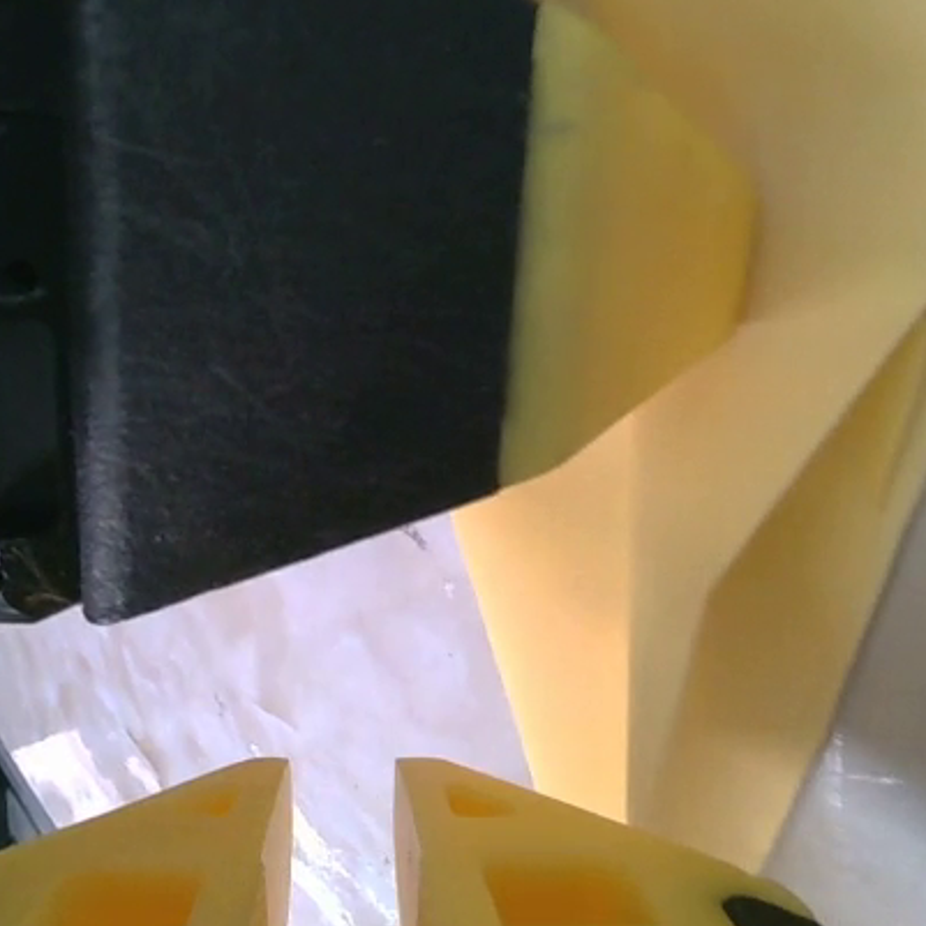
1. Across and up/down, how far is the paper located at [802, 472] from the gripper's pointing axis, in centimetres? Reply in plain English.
In the gripper's own frame, pointing the fingers straight at the paper located at [802, 472] calls for a shift of 4.8 centimeters to the right and 3.0 centimeters up.
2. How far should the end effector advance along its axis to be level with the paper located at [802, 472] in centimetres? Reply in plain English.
The approach depth from the fingertips to the paper located at [802, 472] is about 1.6 centimeters.
